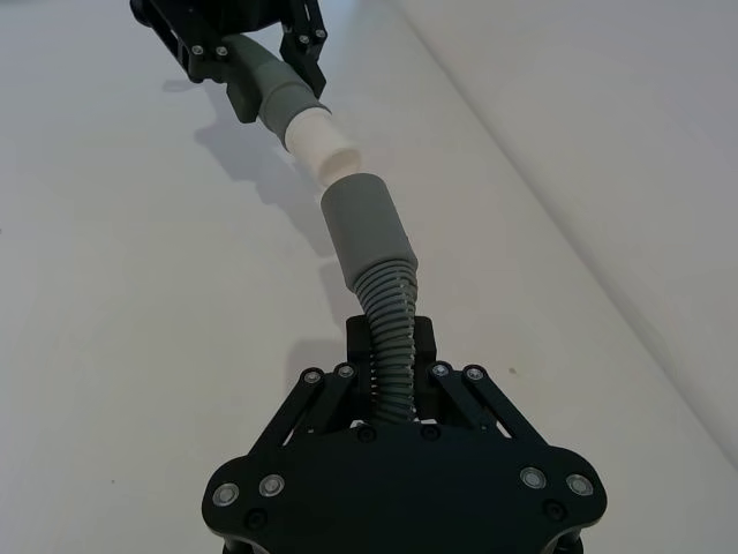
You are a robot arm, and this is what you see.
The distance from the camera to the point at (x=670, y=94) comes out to 41.2 centimetres.
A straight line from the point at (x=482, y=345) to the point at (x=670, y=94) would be 29.8 centimetres long.
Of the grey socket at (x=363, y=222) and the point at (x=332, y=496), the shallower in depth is the point at (x=332, y=496).
